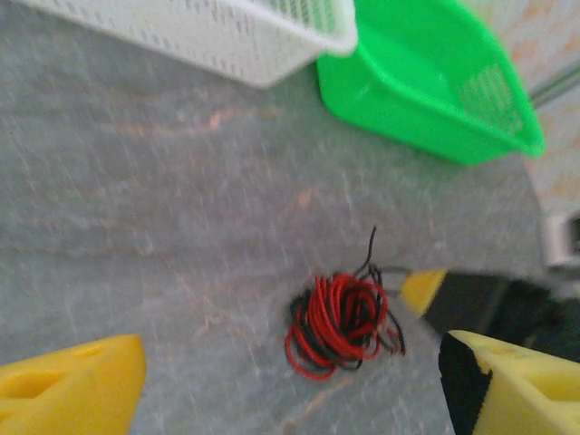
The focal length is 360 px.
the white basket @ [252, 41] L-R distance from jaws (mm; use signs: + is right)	-33
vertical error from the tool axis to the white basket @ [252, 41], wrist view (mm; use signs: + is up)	+76
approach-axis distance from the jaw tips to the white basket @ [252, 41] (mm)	261
